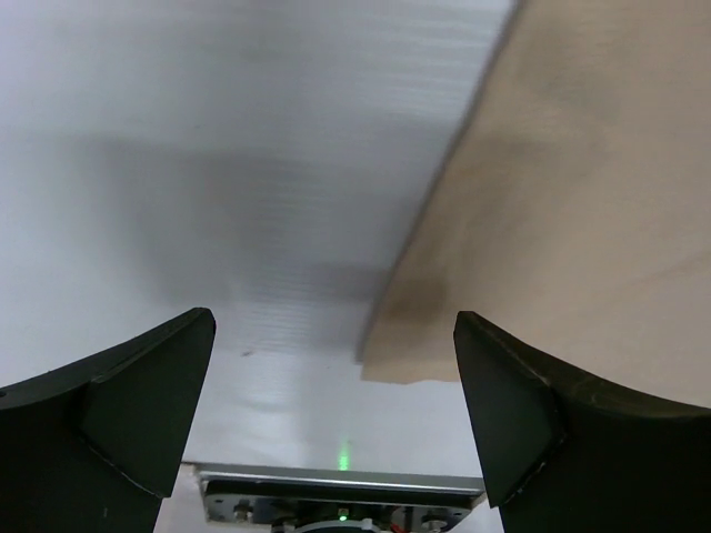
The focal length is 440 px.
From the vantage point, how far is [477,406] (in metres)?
0.12

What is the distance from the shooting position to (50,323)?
0.18m

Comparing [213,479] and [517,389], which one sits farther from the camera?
[213,479]

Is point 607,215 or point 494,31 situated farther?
point 607,215

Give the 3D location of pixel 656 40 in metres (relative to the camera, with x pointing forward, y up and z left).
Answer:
(0.102, 0.054, -0.073)

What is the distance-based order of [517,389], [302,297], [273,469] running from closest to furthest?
[517,389]
[302,297]
[273,469]

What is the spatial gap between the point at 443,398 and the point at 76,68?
0.20m

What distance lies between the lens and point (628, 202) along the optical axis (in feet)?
0.44

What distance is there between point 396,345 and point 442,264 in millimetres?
52

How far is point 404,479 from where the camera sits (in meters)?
0.31

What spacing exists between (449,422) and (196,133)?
200mm

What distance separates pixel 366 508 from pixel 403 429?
10.9 cm

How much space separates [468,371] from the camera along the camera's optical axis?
0.13 m

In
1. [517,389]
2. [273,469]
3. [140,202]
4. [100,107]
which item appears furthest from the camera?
[273,469]

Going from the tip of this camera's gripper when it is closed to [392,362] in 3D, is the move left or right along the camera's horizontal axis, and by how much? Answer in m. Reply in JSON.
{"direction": "right", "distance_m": 0.026}

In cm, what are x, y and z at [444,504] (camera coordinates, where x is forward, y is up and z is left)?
(32.8, -17.8, -7.4)

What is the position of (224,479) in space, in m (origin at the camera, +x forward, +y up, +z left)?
(0.311, -0.150, 0.088)

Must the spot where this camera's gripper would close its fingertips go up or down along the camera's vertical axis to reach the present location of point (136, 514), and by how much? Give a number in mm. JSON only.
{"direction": "down", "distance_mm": 39}

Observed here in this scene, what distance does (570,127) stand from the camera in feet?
0.39

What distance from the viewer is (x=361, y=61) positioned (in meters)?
0.11

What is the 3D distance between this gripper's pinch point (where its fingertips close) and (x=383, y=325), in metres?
0.04

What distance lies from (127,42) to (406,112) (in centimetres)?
7.1

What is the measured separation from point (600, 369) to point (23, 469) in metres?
0.22

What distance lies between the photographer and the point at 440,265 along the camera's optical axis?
15.6 cm

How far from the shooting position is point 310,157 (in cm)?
12.6

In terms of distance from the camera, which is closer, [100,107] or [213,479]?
[100,107]

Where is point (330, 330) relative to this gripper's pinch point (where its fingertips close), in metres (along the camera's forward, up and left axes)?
(0.035, -0.008, 0.002)
